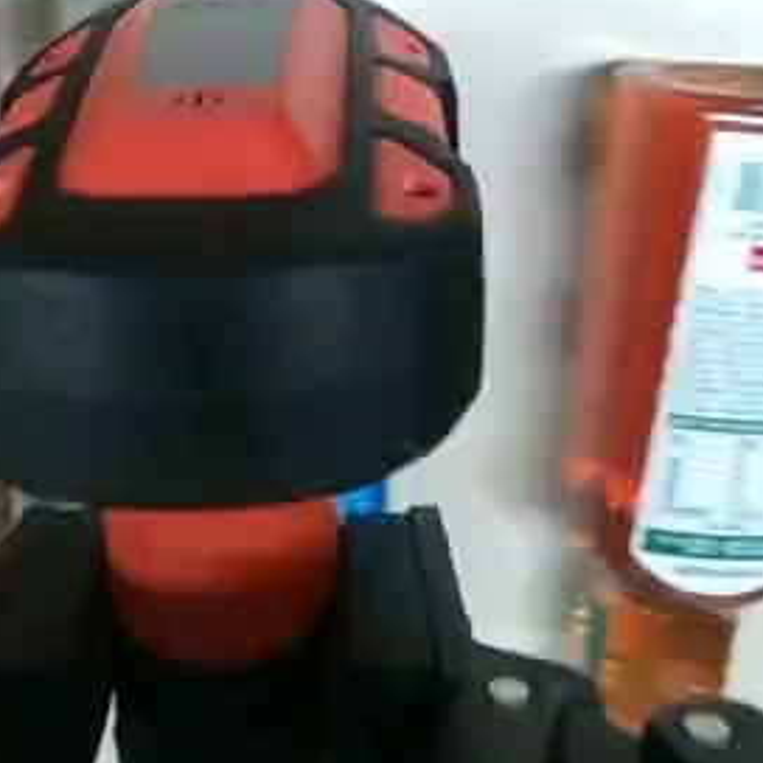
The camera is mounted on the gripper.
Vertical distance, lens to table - 29.6cm
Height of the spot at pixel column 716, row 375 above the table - 6.0cm
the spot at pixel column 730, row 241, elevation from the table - 6.0cm
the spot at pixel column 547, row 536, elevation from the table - 0.0cm
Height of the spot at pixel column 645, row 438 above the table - 5.8cm
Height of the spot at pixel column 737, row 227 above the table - 6.0cm
